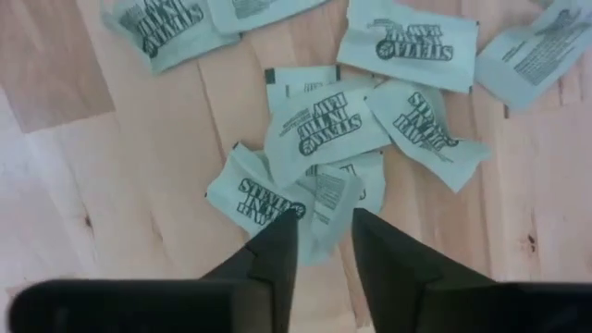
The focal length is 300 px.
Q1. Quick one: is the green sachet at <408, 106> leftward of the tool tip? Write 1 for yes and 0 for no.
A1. 0

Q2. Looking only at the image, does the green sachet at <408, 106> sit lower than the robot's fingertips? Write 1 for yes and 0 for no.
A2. 0

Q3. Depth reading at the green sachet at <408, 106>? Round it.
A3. 0.14 meters

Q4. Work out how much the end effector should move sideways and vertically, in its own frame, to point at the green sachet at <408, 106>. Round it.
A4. 0.04 meters right / 0.03 meters up

